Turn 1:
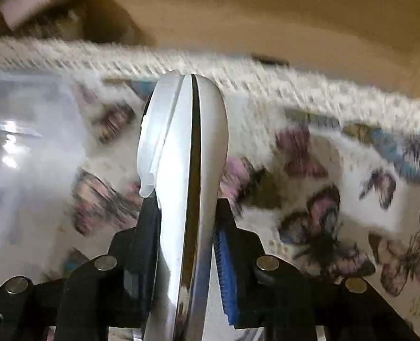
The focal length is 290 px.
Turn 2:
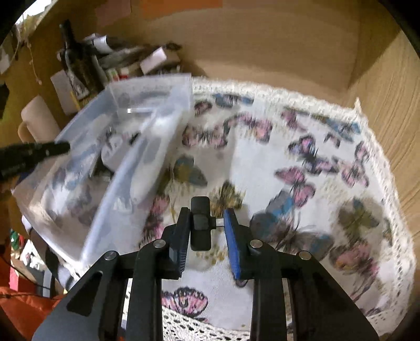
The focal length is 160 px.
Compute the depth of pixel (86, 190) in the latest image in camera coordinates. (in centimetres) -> around 18.5 centimetres
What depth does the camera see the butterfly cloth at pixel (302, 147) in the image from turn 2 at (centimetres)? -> around 20.6 centimetres
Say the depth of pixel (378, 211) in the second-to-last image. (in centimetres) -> around 21.2 centimetres
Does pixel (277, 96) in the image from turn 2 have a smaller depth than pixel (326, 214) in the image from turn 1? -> no
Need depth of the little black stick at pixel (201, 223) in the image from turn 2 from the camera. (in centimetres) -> around 11.7 centimetres
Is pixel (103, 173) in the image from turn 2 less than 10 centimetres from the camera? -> no
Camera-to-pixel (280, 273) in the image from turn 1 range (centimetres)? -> around 7.8 centimetres
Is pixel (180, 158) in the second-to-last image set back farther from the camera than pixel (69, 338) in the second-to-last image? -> yes
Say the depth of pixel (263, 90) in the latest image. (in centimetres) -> around 27.6 centimetres
